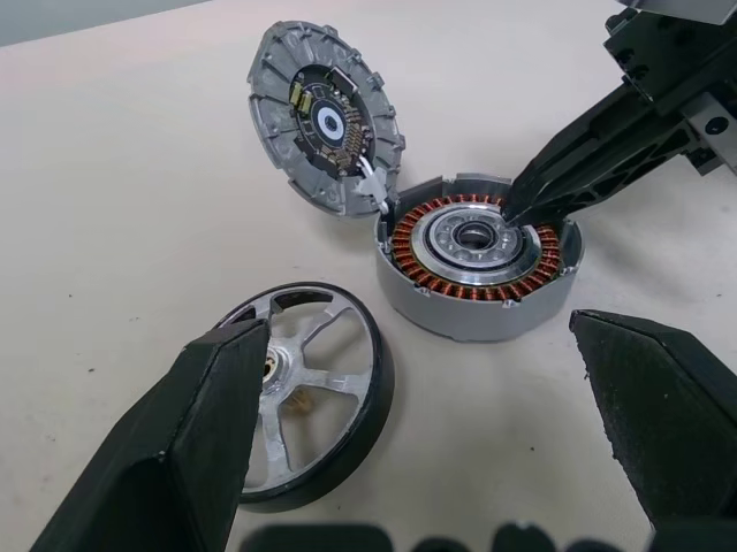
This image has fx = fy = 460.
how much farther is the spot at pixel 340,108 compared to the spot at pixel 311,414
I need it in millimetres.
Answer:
43
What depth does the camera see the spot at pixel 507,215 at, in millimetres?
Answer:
205
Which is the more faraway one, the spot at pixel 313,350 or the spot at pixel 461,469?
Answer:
spot at pixel 313,350
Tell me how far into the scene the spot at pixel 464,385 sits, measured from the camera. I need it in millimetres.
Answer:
180
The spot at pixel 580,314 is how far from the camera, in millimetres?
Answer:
104
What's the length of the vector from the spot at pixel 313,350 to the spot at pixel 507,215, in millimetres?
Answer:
105
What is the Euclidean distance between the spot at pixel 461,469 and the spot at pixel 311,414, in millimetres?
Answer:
58
